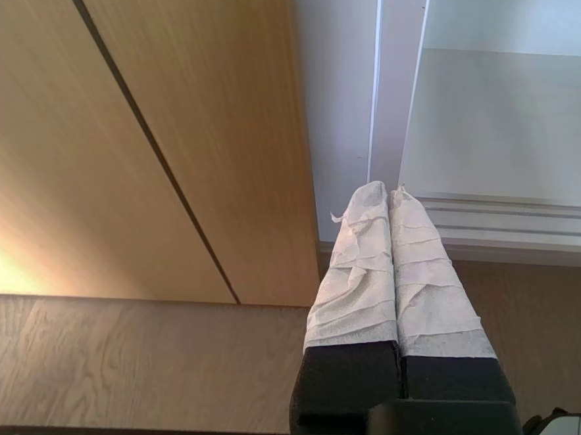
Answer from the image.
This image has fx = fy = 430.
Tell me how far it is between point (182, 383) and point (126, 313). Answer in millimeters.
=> 178
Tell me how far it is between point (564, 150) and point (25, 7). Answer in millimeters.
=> 957
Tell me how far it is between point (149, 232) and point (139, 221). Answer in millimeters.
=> 30
